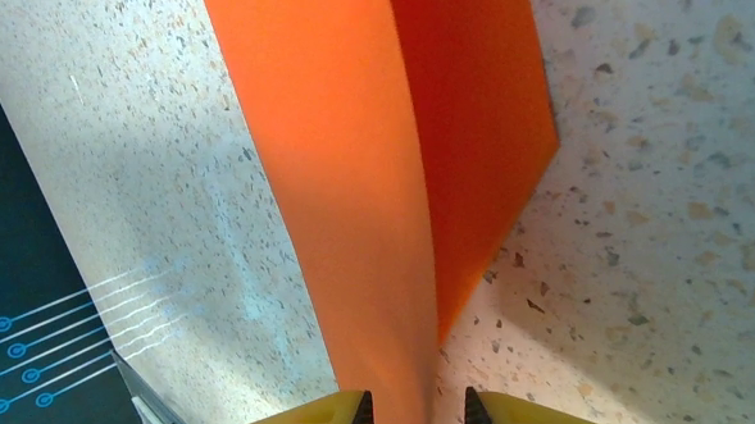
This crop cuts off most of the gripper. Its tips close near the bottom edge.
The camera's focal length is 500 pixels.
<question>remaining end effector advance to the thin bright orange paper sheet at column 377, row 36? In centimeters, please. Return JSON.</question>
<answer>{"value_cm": 3.1}</answer>
